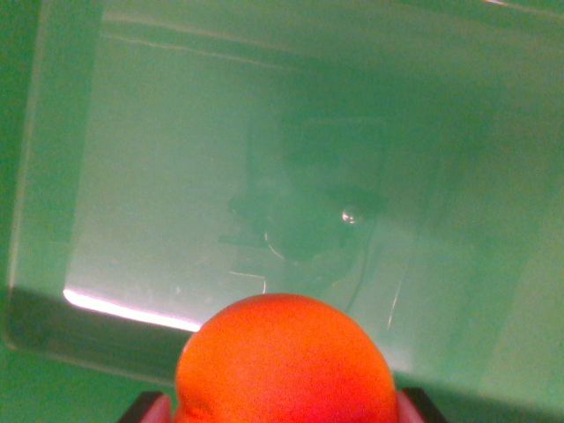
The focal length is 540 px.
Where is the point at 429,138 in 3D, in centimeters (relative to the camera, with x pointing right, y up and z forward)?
(7.3, 4.0, 27.3)

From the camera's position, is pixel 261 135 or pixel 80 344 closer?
pixel 261 135

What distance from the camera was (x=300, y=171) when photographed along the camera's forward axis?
0.28 metres

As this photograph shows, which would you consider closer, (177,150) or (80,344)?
(177,150)

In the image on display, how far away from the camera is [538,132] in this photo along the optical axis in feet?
0.89

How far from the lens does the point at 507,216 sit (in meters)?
0.28

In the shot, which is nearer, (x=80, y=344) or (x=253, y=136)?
(x=253, y=136)

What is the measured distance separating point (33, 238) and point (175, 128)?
0.10m

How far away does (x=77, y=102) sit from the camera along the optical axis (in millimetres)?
278

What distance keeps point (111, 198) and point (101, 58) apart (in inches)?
2.80

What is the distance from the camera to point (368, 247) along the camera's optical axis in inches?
11.20

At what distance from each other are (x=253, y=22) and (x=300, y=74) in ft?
0.11

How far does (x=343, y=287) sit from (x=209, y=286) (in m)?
0.07

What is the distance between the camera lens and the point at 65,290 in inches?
11.64

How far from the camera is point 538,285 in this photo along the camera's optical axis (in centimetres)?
28.4

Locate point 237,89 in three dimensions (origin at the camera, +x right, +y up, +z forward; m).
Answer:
(-0.025, 0.065, 0.273)

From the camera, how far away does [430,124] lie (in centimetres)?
27.2

